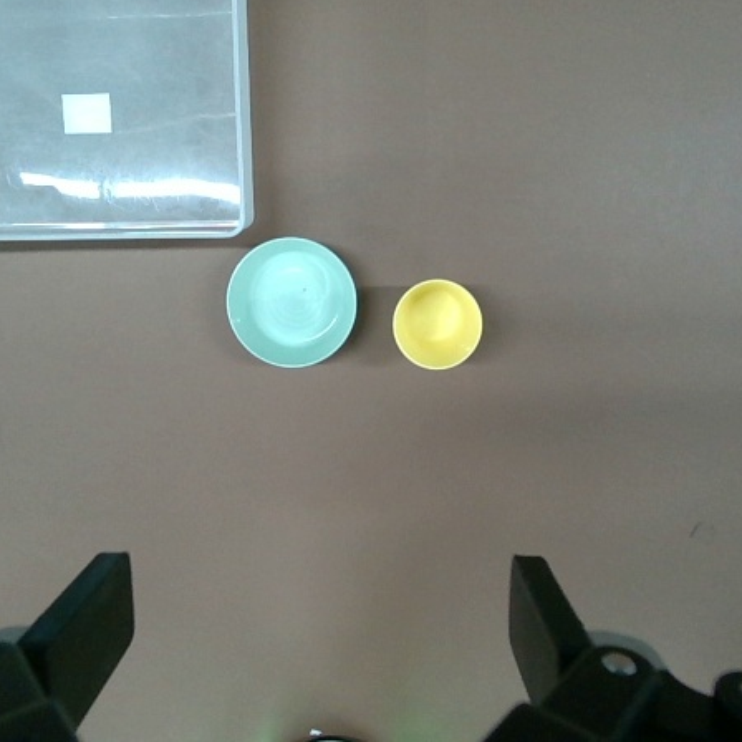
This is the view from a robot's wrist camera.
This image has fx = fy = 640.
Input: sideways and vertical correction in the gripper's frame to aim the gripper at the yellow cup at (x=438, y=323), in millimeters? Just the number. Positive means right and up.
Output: (80, 50)
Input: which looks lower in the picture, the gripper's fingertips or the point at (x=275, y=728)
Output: the point at (x=275, y=728)
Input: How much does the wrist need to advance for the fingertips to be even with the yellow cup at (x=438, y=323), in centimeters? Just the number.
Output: 43.2
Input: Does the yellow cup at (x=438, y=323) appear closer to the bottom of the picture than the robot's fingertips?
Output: no
